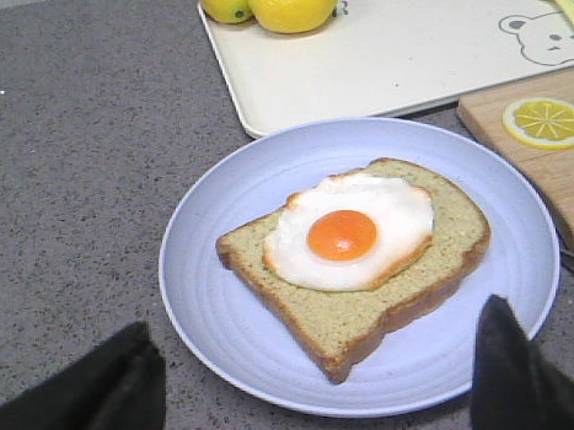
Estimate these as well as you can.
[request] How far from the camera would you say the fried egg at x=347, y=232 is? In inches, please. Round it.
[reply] 13 inches
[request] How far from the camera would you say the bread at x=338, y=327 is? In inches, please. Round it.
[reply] 12 inches
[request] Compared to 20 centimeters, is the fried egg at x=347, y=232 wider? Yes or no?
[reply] No
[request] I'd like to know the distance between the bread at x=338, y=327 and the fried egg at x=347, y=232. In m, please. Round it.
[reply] 0.06 meters
